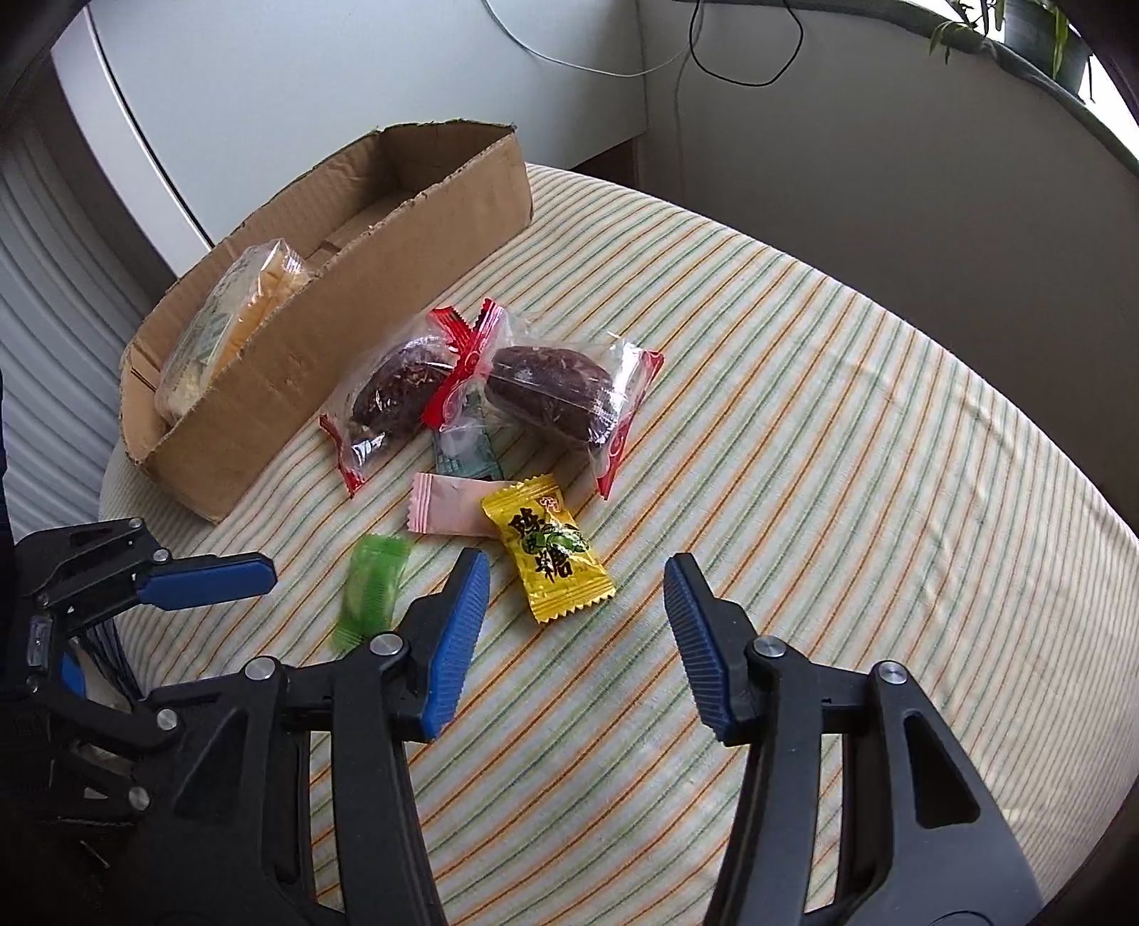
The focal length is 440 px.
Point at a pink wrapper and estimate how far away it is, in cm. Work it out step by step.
Pixel: (445, 503)
Edge pixels: (457, 535), (463, 478)
Span in the image = √((463 − 457)² + (535 − 478)²) = 57 px
Physical span ≈ 2.0 cm
Depth = focal length × physical span ÷ span in the image = 440 × 2.0 ÷ 57 = 15.4 cm
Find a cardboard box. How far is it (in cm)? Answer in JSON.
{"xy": [389, 220], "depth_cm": 15.8}
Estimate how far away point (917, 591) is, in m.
0.116
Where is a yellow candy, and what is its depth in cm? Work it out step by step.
Pixel: (559, 567)
Edge pixels: (518, 483), (577, 608)
Span in the image = √((577 − 518)² + (608 − 483)²) = 138 px
Physical span ≈ 4.6 cm
Depth = focal length × physical span ÷ span in the image = 440 × 4.6 ÷ 138 = 14.7 cm
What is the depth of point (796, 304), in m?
0.184
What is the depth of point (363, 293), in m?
0.172
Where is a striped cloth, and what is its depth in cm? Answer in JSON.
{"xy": [848, 484], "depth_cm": 14.1}
